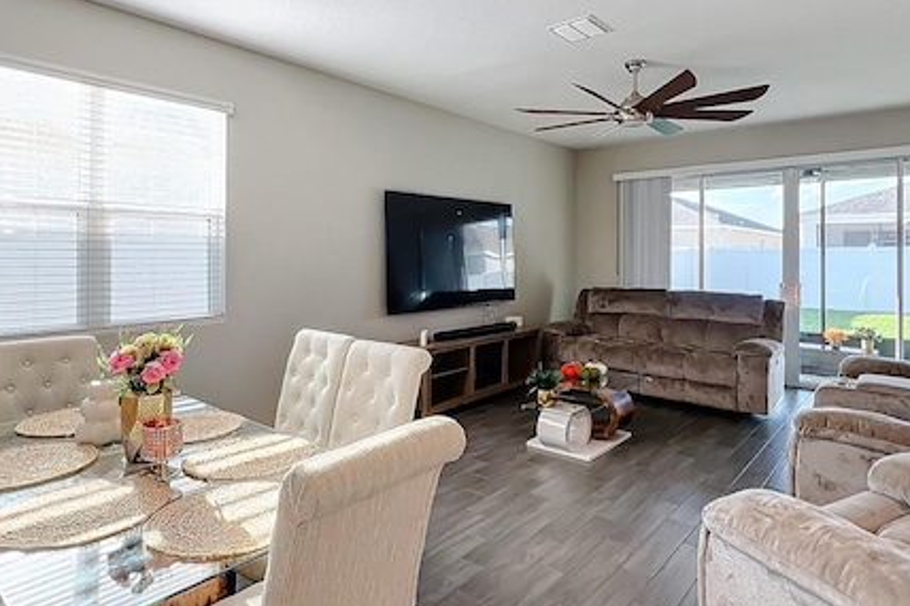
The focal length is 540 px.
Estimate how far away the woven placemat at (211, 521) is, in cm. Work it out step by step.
Edges: (142, 533), (276, 519)
Actual size ≈ 33.5 cm
Size in the image = √((276 − 142)² + (533 − 519)²) = 135 px
Depth = focal length × actual size ÷ size in the image = 540 × 33.5 ÷ 135 = 134.0 cm
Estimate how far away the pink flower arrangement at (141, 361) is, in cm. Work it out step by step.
Edges: (102, 361), (183, 361)
Actual size ≈ 26.1 cm
Size in the image = 183 − 102 = 81 px
Depth = focal length × actual size ÷ size in the image = 540 × 26.1 ÷ 81 = 174.0 cm
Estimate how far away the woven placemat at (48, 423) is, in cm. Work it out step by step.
Edges: (14, 429), (81, 421)
Actual size ≈ 25.0 cm
Size in the image = √((81 − 14)² + (429 − 421)²) = 67 px
Depth = focal length × actual size ÷ size in the image = 540 × 25.0 ÷ 67 = 201.5 cm
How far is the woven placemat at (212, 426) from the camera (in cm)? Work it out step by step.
Edges: (181, 431), (246, 420)
Actual size ≈ 24.7 cm
Size in the image = √((246 − 181)² + (431 − 420)²) = 66 px
Depth = focal length × actual size ÷ size in the image = 540 × 24.7 ÷ 66 = 202.1 cm
